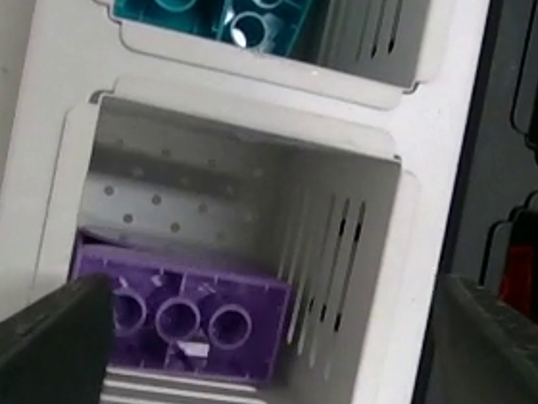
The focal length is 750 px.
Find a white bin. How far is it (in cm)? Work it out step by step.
Location: (354, 135)
Edges: (27, 61), (459, 144)
Span in pixels = √((459 - 27)² + (144 - 61)²) = 440 px
True span ≈ 10.5 cm
Depth = focal length × true span / span in pixels = 750 × 10.5 / 440 = 17.9 cm
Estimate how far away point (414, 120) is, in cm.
18.8
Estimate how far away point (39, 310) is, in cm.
12.2
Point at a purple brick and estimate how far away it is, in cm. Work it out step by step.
Location: (196, 318)
Edges: (168, 369), (185, 261)
Span in pixels = √((185 - 168)² + (369 - 261)²) = 109 px
True span ≈ 3.2 cm
Depth = focal length × true span / span in pixels = 750 × 3.2 / 109 = 22.0 cm
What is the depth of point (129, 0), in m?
0.213
